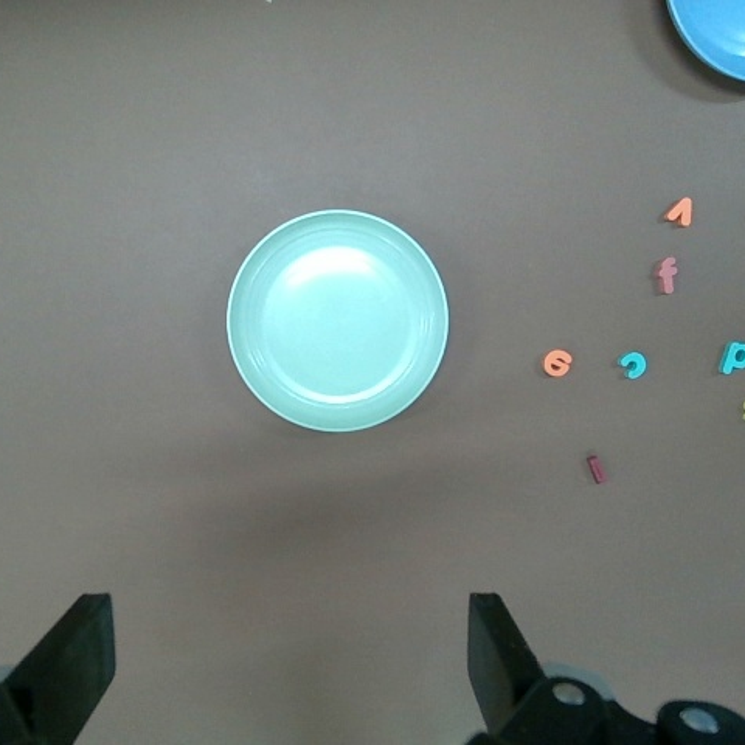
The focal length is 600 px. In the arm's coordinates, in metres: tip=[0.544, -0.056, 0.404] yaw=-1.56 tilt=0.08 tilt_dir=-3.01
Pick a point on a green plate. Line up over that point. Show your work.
Green plate: at (337, 317)
Going straight down, the gripper lands at: (315, 372)
Offset right in the image ≈ 0.022 m
Offset up in the image ≈ 0.051 m
Image right, in the arm's axes = (cos(yaw), sin(yaw)) = (cos(-1.56), sin(-1.56)) = (0.011, -1.000)
Image up, in the arm's axes = (-sin(yaw), cos(yaw)) = (1.000, 0.011)
Move = offset right * image right + offset up * image up = 0.022 * (0.011, -1.000) + 0.051 * (1.000, 0.011) = (0.051, -0.021) m
Target = tip + move = (0.544, -0.056) + (0.051, -0.021) = (0.595, -0.077) m
Distance to move = sqrt(0.051^2 + (-0.021)^2) = 0.055 m
Already lined up (within 0.02 m)? 0.055 >= 0.02, so no
